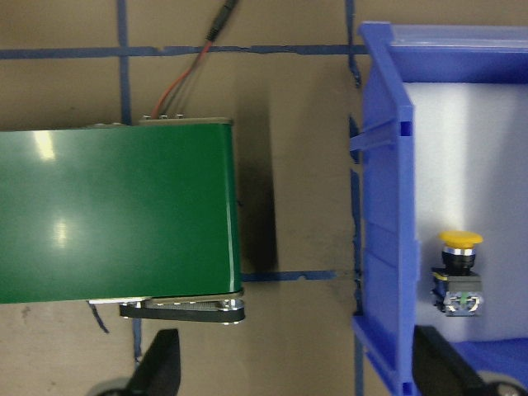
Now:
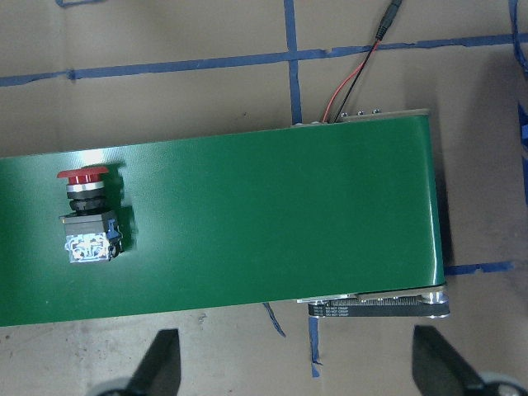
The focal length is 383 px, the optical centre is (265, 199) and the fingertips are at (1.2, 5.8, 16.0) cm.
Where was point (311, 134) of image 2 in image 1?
[105, 136]
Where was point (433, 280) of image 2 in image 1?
[227, 287]
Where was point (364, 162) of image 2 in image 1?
[160, 167]
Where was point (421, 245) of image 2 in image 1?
[216, 252]
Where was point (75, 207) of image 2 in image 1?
out of view
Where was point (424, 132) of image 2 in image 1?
[225, 140]
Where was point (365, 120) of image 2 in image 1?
[162, 125]
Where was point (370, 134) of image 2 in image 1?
[166, 139]
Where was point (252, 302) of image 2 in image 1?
[43, 301]
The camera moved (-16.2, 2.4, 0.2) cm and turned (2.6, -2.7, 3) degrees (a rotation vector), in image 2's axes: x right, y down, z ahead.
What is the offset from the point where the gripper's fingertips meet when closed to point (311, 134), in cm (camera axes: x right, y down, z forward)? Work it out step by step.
In image 1: (105, 136)
Lens distortion: small
Without the rotation = (105, 136) rotated by (-2.6, 2.7, -3) degrees = (124, 162)
Disparity in x = 124 - 311 = -187 px
Pixels from centre = 124 - 265 = -141 px
Depth = (focal length × move right - pixels from centre × move ahead) / disparity = (383 × (-16.2) - (-141) × 0.2) / (-187) = (-6204.6 - (-28.2)) / (-187) = -6176.4 / (-187) = 33.0 cm
Right of the camera = (x - centre x) × depth / focal length = (311 - 265) × 33.0 / 383 = 4.0 cm
Down from the camera = (y - centre y) × depth / focal length = (134 - 199) × 33.0 / 383 = -5.6 cm
From the fingertips = (right, down, depth) - fingertips = (4.0, -5.6, 33.0) - (1.2, 5.8, 16.0) = (2.8, -11.4, 17.0) cm
Between the fingers? no
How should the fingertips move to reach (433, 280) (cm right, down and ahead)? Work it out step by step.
In image 1: (227, 287)
Lens distortion: small
Without the rotation = (227, 287) rotated by (-2.6, 2.7, -3) degrees = (250, 307)
Disparity in x = 250 - 433 = -183 px
Pixels from centre = 250 - 265 = -15 px
Depth = (focal length × move right - pixels from centre × move ahead) / disparity = (383 × (-16.2) - (-15) × 0.2) / (-183) = (-6204.6 - (-3)) / (-183) = -6201.6 / (-183) = 33.9 cm
Right of the camera = (x - centre x) × depth / focal length = (433 - 265) × 33.9 / 383 = 14.9 cm
Down from the camera = (y - centre y) × depth / focal length = (280 - 199) × 33.9 / 383 = 7.2 cm
From the fingertips = (right, down, depth) - fingertips = (14.9, 7.2, 33.9) - (1.2, 5.8, 16.0) = (13.7, 1.4, 17.9) cm
Between the fingers? no
